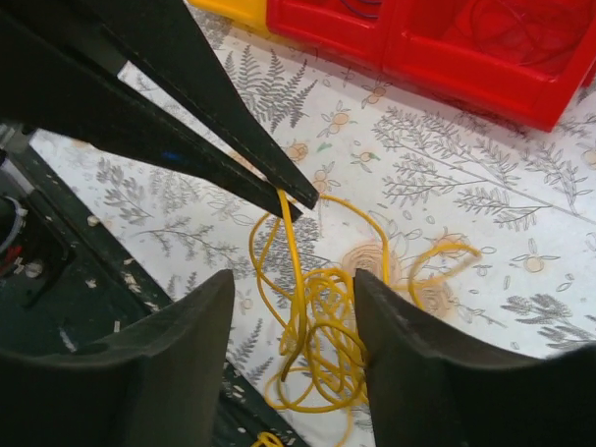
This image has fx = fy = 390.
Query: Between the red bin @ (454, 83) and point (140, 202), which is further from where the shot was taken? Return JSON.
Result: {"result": "point (140, 202)"}
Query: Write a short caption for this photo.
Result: A black gripper lifts a strand from a tangle of yellow cords above a leaf-patterned surface.
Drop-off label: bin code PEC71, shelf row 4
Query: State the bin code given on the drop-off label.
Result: The bin code on the label is PEC71.
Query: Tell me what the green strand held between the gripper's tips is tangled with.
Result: The strand held in the tips is yellow rather than green, and it hangs over a tangle of other yellow strands.
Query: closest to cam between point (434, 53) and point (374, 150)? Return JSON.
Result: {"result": "point (434, 53)"}
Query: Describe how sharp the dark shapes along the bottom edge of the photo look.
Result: They look blurry and out of focus.
